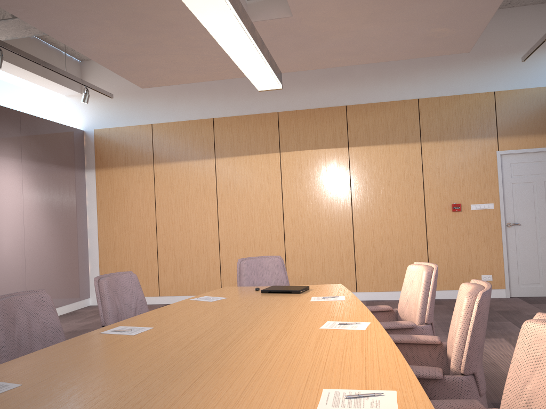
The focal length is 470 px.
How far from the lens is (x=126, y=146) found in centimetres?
808

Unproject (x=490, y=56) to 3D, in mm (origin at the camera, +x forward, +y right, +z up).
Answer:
(7010, 3221, 2202)

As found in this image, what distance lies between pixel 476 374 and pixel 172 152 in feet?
21.6

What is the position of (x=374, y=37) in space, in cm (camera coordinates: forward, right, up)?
(476, 102, 168)

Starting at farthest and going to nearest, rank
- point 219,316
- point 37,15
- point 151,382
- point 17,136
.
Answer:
1. point 17,136
2. point 37,15
3. point 219,316
4. point 151,382

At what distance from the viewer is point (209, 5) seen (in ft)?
7.72

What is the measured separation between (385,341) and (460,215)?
5.46m

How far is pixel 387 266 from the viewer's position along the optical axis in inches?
284

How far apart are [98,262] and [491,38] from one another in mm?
7233

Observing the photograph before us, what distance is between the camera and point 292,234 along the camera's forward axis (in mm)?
7505

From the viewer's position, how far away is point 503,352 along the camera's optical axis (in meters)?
4.29

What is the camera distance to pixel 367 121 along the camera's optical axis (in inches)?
288

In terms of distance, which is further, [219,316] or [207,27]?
[219,316]

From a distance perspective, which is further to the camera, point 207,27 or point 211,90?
point 211,90

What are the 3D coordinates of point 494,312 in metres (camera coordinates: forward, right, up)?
(5.98, 2.80, -1.37)

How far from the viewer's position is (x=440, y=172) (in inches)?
280

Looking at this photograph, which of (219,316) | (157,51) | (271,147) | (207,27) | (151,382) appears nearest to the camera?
(151,382)

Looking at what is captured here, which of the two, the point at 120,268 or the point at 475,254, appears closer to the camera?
the point at 475,254

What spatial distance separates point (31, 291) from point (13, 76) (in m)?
5.39

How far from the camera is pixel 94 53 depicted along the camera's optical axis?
189 inches

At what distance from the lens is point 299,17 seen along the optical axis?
420cm

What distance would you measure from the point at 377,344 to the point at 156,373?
3.06 feet

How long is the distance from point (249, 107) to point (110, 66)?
285cm
